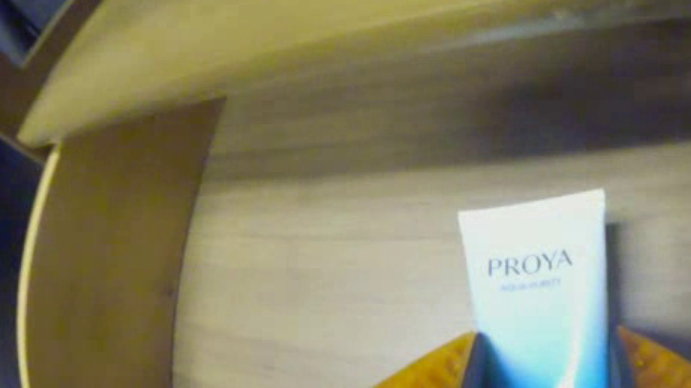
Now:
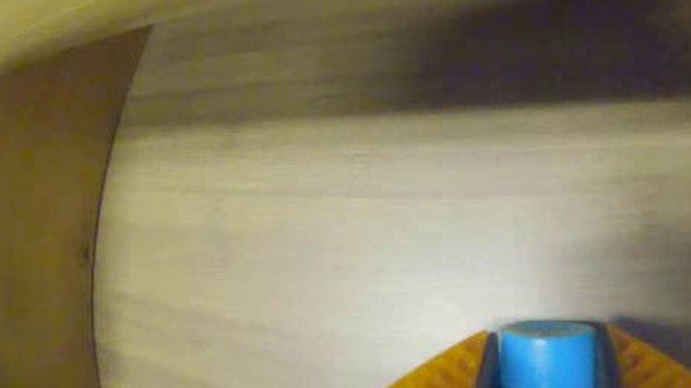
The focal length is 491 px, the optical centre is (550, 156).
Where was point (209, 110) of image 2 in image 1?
[285, 165]
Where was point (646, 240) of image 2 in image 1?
[686, 267]
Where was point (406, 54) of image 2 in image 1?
[464, 113]
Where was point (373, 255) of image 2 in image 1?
[438, 290]
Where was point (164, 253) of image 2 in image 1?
[241, 292]
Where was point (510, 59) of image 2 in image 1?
[556, 111]
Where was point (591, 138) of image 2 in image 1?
[632, 178]
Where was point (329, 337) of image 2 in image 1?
[395, 365]
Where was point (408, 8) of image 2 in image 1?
[462, 71]
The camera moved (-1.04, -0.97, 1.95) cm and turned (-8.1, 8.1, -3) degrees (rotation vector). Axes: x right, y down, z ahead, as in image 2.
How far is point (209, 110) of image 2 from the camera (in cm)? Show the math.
Match in image 1: (285, 165)
Lens distortion: too large to triangulate
Estimated depth ≈ 20.0 cm
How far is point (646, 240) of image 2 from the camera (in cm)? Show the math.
Match in image 1: (686, 267)
Lens distortion: too large to triangulate
Estimated depth ≈ 17.4 cm
